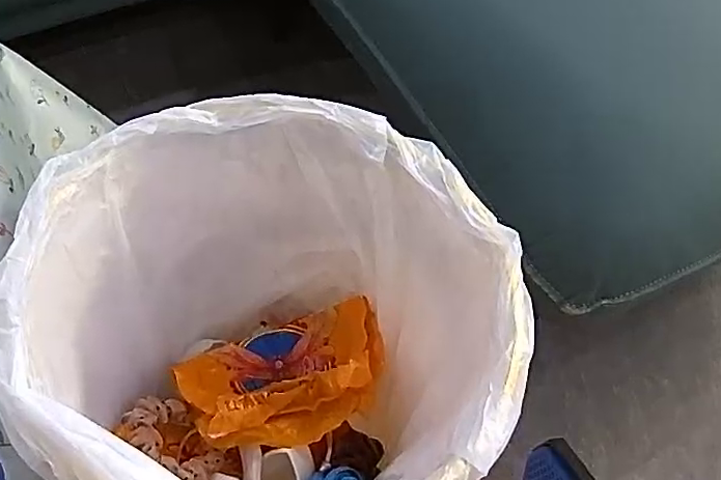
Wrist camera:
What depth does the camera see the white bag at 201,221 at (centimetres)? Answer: It's roughly 40.8 centimetres from the lens.
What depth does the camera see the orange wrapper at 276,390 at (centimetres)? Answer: It's roughly 42.8 centimetres from the lens.
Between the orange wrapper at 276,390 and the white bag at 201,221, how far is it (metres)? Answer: Looks like 0.123 metres.
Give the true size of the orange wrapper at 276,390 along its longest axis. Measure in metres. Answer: It's about 0.131 metres long.
